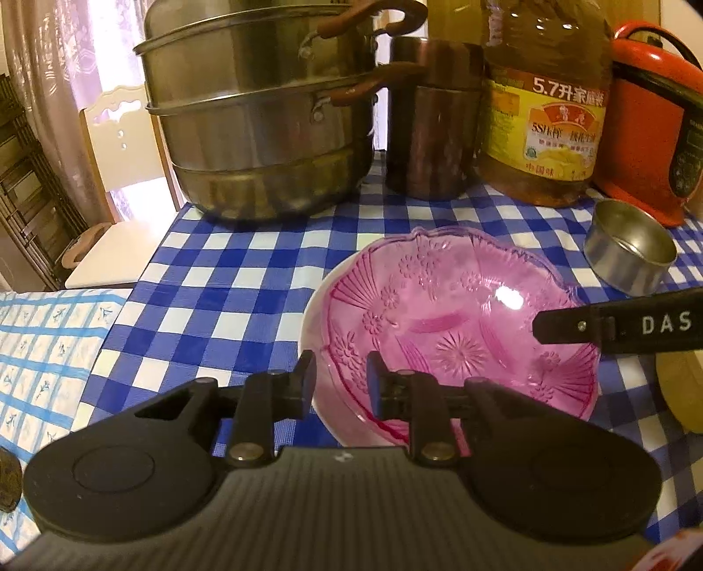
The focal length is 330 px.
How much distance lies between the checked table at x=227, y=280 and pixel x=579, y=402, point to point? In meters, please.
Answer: Straight line: 0.293 meters.
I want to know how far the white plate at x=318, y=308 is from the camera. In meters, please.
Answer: Roughly 0.206 meters from the viewpoint.
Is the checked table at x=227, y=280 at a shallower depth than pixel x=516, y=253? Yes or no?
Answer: No.
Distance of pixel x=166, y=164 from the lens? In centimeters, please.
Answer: 101.1 centimeters or so.
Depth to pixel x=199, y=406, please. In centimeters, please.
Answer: That's 7.5 centimeters.
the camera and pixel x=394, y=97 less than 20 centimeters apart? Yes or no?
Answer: No.
